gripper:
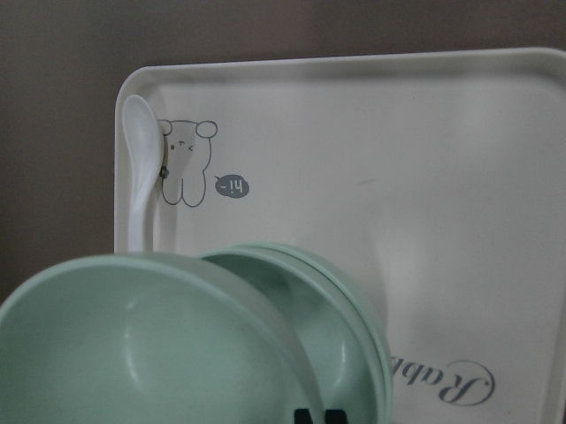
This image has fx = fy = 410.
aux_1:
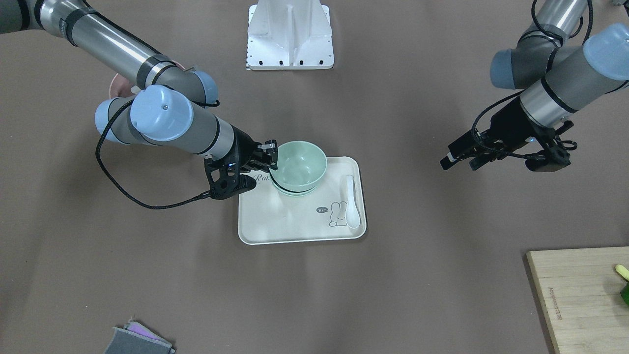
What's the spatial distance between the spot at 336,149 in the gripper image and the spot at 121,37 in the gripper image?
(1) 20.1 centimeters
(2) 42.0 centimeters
(1) 20.1 centimeters

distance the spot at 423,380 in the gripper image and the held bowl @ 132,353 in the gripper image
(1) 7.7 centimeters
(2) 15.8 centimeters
(2) 15.8 centimeters

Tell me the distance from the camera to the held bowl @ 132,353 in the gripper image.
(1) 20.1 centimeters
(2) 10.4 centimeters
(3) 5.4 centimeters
(1) 20.1 centimeters

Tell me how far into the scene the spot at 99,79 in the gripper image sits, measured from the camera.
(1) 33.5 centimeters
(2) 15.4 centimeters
(1) 33.5 centimeters

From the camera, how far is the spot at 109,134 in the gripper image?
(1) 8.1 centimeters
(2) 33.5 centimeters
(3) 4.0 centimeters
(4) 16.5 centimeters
(2) 33.5 centimeters

